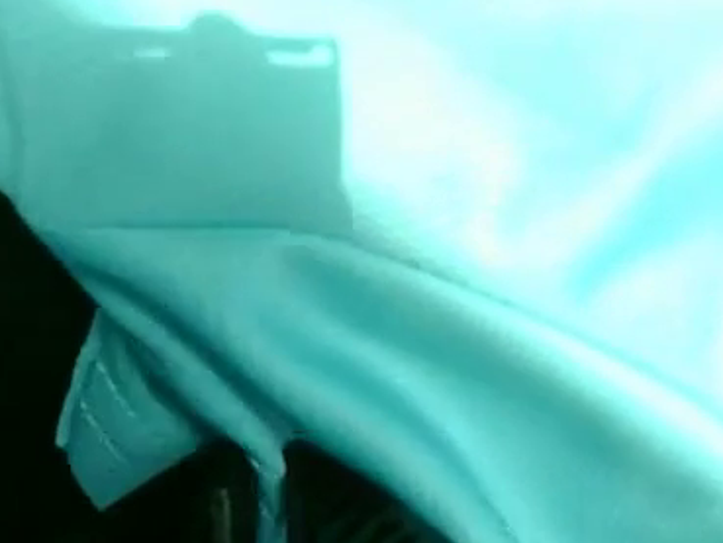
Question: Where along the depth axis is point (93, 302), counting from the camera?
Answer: 121 mm

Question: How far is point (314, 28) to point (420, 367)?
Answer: 46 mm

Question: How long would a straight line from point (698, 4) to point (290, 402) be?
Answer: 70 mm

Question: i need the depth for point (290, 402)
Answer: 119 mm

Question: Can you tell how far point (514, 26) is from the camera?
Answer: 108 mm

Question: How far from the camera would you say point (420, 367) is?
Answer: 120 mm

